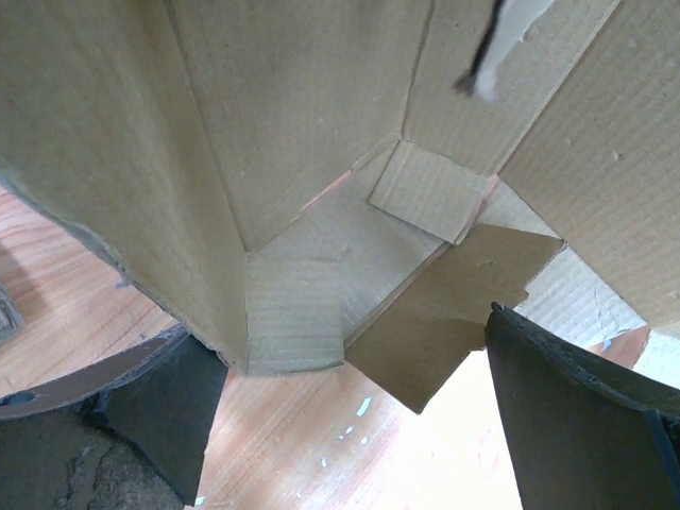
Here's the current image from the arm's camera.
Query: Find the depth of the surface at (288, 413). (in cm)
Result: Roughly 18.2 cm from the viewpoint.
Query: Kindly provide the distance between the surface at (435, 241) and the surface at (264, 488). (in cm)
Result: I'd say 11.5 cm.
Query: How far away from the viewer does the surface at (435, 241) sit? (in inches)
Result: Its depth is about 7.1 in.
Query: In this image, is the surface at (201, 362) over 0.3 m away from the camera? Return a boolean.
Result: false
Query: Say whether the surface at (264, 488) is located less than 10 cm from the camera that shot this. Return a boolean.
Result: false
